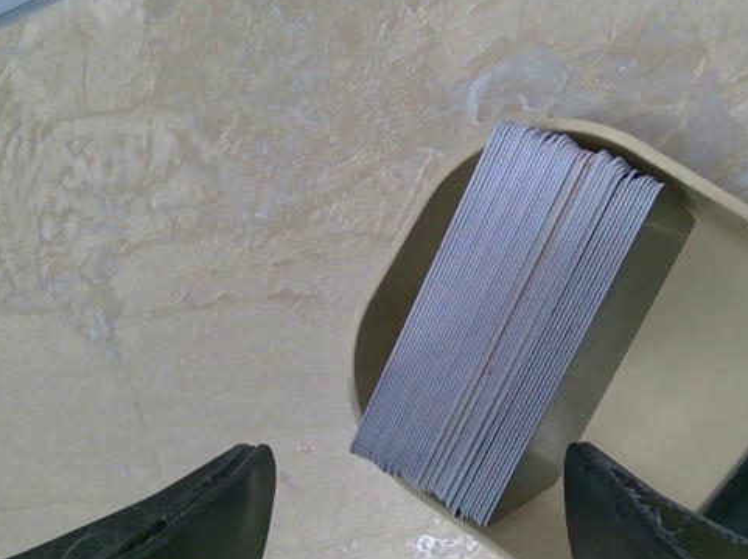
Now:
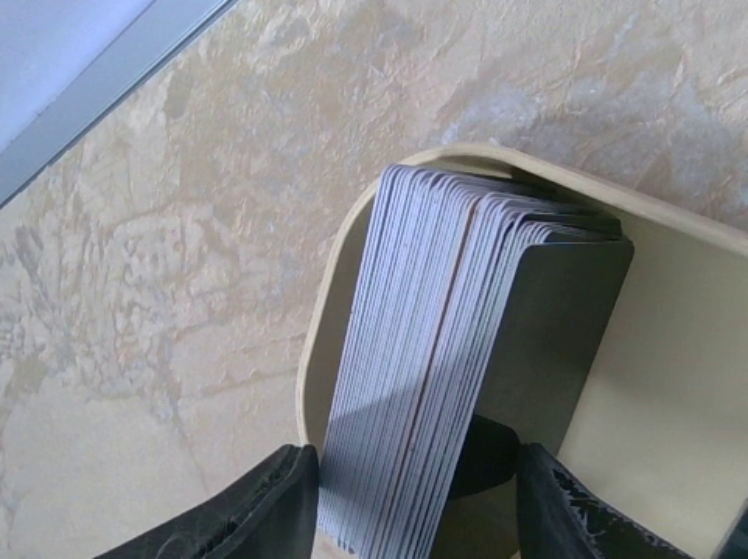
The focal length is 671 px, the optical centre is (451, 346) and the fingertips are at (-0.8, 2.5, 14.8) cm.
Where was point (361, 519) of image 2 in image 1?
[419, 437]
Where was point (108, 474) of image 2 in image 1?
[4, 398]
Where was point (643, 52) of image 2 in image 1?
[672, 42]
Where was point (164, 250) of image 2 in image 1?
[122, 156]
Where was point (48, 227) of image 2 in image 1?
out of view
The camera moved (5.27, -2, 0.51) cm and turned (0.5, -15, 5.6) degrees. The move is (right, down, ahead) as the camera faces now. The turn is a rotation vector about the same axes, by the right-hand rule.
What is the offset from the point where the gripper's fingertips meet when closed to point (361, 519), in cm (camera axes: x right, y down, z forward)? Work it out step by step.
In image 1: (419, 437)
Lens distortion: small
Corrected for the turn = (419, 437) rotated by (-0.5, 15, -5.6) degrees = (606, 439)
Shift in x = 606 − 361 = 245 px
Pixels from centre = 606 − 451 = 155 px
Depth = (focal length × move right − pixels from centre × move ahead) ÷ shift = (671 × 5.27 − 155 × 0.51) ÷ 245 = (3536.17 − 79.05) ÷ 245 = 3457.12 ÷ 245 = 14.1 cm
Right of the camera = (x − centre x) × depth ÷ focal length = (361 − 451) × 14.1 ÷ 671 = -1.9 cm
Down from the camera = (y − centre y) × depth ÷ focal length = (519 − 346) × 14.1 ÷ 671 = 3.6 cm
From the fingertips = (right, down, depth) − fingertips = (-1.9, 3.6, 14.1) − (-0.8, 2.5, 14.8) = (-1.1, 1.1, -0.7) cm
Between the fingers? yes
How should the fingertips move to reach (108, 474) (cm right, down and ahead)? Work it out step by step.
In image 1: (4, 398)
Lens distortion: small
Corrected for the turn = (4, 398) rotated by (-0.5, 15, -5.6) degrees = (230, 428)
Shift in x = 230 − 108 = 122 px
Pixels from centre = 230 − 451 = -221 px
Depth = (focal length × move right − pixels from centre × move ahead) ÷ shift = (671 × 5.27 − (-221) × 0.51) ÷ 122 = (3536.17 − (-112.71)) ÷ 122 = 3648.88 ÷ 122 = 29.9 cm
Right of the camera ≈ -15.5 cm
Down from the camera ≈ 5.7 cm
From the fingertips = (right, down, depth) − fingertips = (-15.5, 5.7, 29.9) − (-0.8, 2.5, 14.8) = (-14.7, 3.2, 15.1) cm
Between the fingers? no
